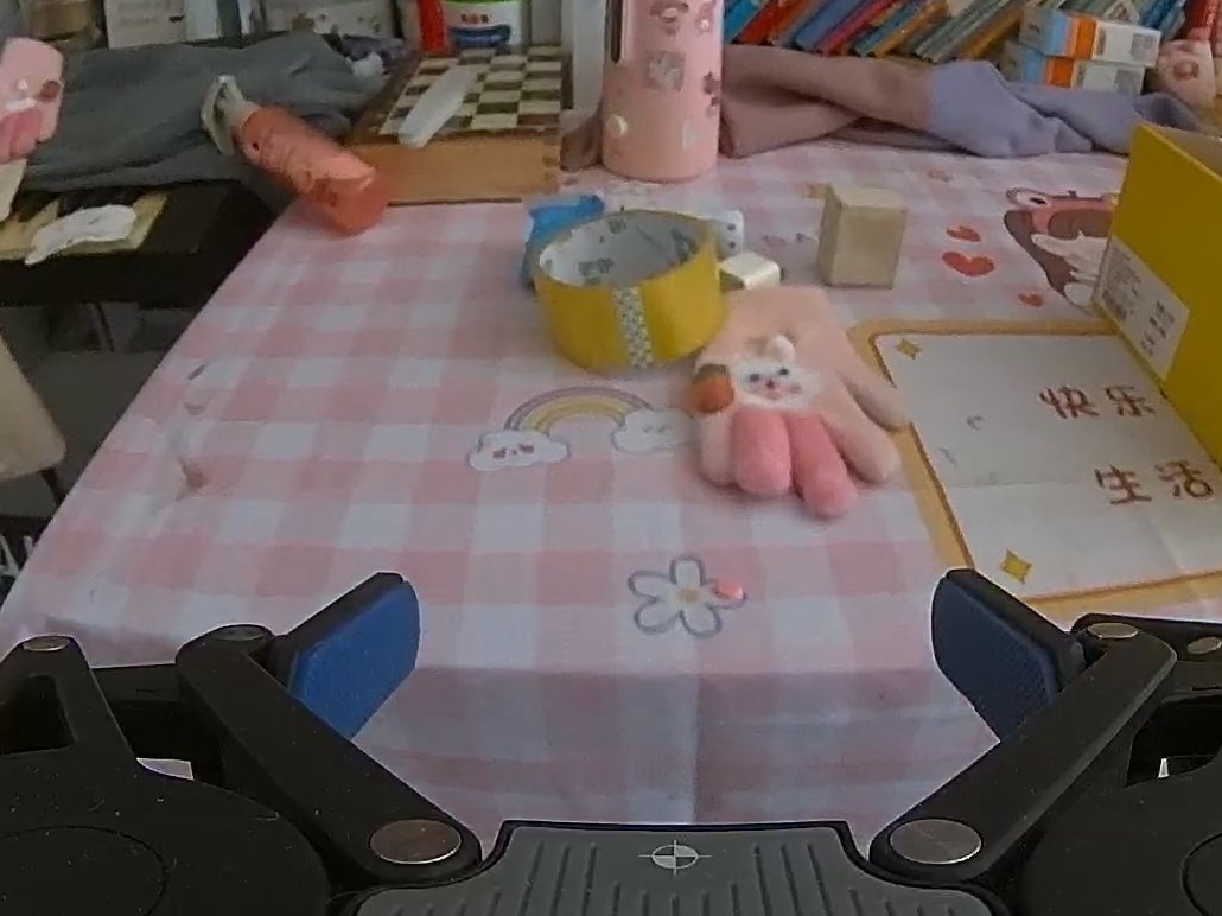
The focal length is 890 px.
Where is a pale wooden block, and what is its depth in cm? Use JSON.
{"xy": [863, 221], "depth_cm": 47.5}
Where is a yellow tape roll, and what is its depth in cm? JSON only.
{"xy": [638, 317], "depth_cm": 39.1}
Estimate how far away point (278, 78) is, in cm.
58.5
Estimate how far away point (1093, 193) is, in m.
0.669
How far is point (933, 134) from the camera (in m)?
0.705
